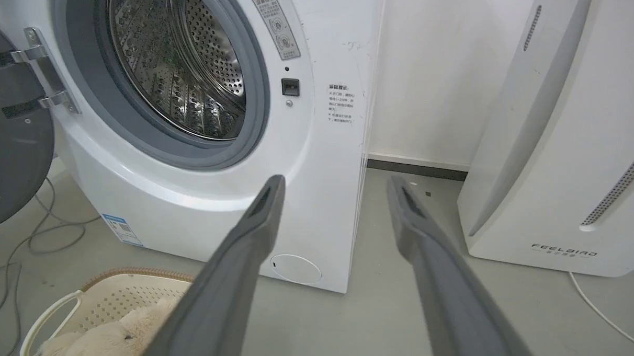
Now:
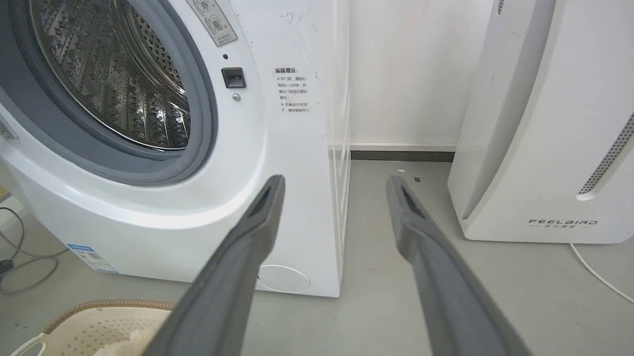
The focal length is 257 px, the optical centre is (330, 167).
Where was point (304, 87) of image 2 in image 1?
[351, 102]
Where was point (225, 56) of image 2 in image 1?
[287, 68]
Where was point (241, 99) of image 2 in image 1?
[293, 105]
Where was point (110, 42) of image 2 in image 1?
[163, 34]
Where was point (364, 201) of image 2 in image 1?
[375, 208]
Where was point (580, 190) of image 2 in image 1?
[583, 221]
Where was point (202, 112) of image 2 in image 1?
[256, 112]
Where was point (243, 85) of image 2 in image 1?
[297, 94]
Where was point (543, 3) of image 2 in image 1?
[566, 48]
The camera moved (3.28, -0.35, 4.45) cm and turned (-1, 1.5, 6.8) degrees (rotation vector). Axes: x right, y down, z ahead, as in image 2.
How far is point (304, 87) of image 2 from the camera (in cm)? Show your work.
Same point in image 1: (351, 102)
Lens distortion: small
Corrected for the turn = (351, 102) rotated by (1, -1.5, -6.8) degrees = (336, 96)
Disparity in x = 336 − 304 = 32 px
Pixels from centre = 336 − 330 = 6 px
Depth = (focal length × move right − pixels from centre × move ahead) / disparity = (257 × 3.28 − 6 × 4.45) / 32 = (842.96 − 26.7) / 32 = 816.26 / 32 = 25.5 cm
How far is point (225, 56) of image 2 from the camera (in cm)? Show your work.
Same point in image 1: (287, 68)
Lens distortion: small
Corrected for the turn = (287, 68) rotated by (1, -1.5, -6.8) degrees = (268, 69)
Disparity in x = 268 − 225 = 43 px
Pixels from centre = 268 − 330 = -62 px
Depth = (focal length × move right − pixels from centre × move ahead) / disparity = (257 × 3.28 − (-62) × 4.45) / 43 = (842.96 − (-275.9)) / 43 = 1118.86 / 43 = 26.0 cm
